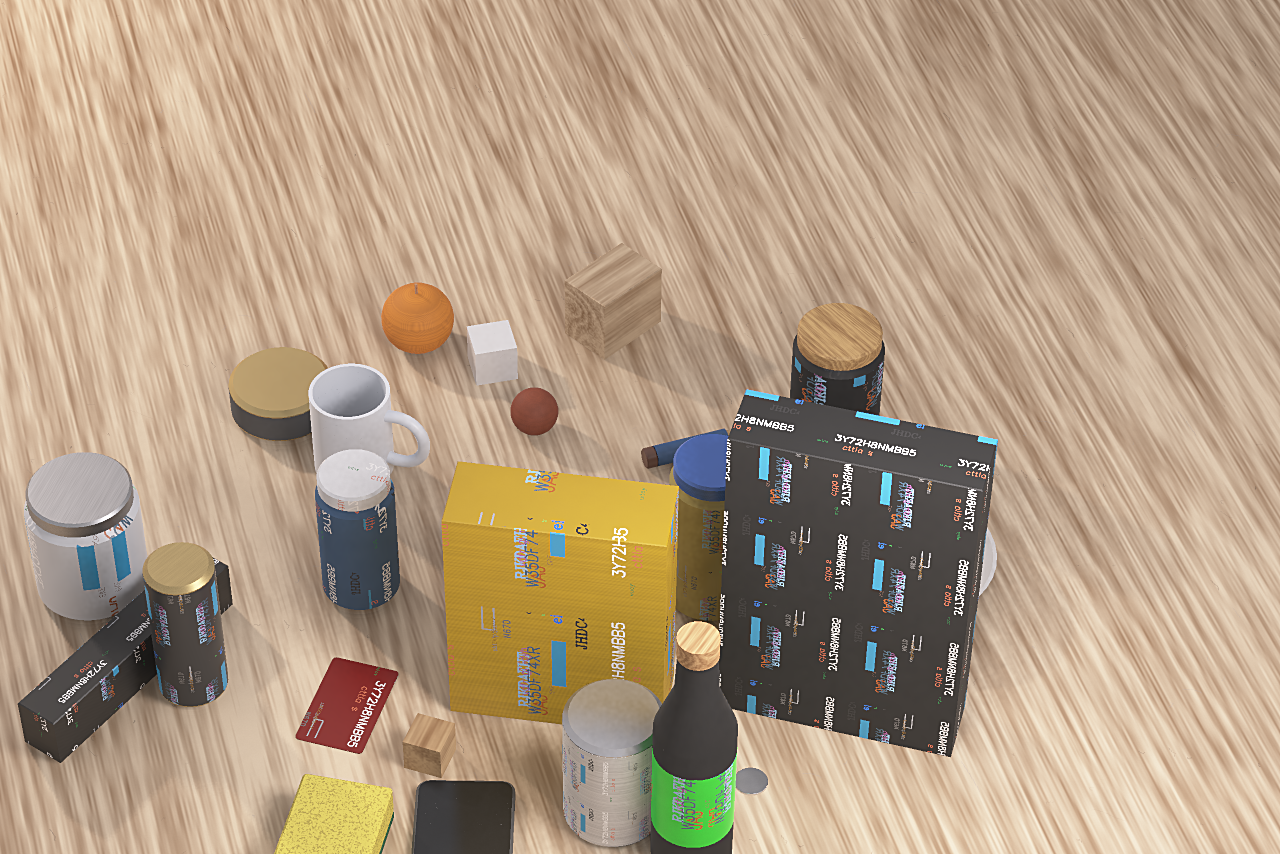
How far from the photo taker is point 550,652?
2351 millimetres

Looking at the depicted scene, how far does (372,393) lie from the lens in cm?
258.5

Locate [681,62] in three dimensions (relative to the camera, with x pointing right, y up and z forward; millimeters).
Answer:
(39, 344, 2996)

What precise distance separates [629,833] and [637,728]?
0.10 m

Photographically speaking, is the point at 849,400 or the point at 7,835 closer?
the point at 7,835

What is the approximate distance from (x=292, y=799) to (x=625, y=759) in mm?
271

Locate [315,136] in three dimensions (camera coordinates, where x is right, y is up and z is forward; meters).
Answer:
(-0.298, 0.267, 2.911)

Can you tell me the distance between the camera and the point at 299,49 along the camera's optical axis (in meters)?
3.00

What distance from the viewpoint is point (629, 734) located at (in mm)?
2257

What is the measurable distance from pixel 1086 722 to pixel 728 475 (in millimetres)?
376

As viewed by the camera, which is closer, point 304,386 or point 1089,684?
point 1089,684

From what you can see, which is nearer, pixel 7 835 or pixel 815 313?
pixel 7 835

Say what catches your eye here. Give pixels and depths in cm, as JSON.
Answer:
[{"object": "block", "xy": [429, 745], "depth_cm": 235.2}, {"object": "box", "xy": [555, 587], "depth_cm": 230.1}]

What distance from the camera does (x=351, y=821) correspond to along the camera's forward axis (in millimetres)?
2297

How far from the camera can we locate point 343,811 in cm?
230.4

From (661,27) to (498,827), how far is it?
38.89 inches

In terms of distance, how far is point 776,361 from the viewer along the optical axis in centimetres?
270.0

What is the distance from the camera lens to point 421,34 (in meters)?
3.02
